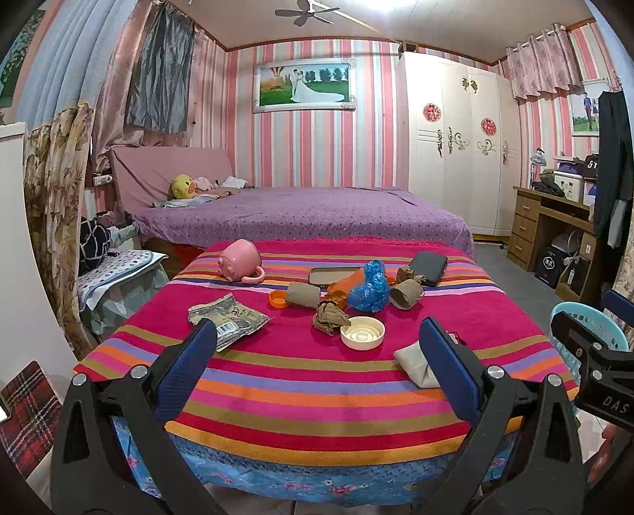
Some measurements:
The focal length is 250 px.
[request] Please tell me the depth of pixel (390, 169) as seen from the camera. Use metres. Round it.
[reply] 2.9 m.
[request] Please tell me the depth of pixel (258, 340) as seen from the camera. Use metres. Round it.
[reply] 0.3 m.
[request] Please tell me the depth of pixel (255, 232) as seen from the camera. Use metres. Round it.
[reply] 1.3 m.
[request] Please tell me the depth of pixel (372, 287) as seen from the camera. Use metres. Round it.
[reply] 0.4 m.
[request] Please tell me the depth of pixel (346, 203) as seen from the camera. Use metres. Round it.
[reply] 1.6 m.
[request] Please tell me the depth of pixel (133, 193) as seen from the camera. Use metres. Round it.
[reply] 1.4 m.
[request] From this vantage point, how far off is pixel (376, 309) (metres)? Round it.
[reply] 0.4 m.
[request] Any idea how far pixel (258, 340) is from pixel (372, 287) (metres)? Round it.
[reply] 0.2 m.
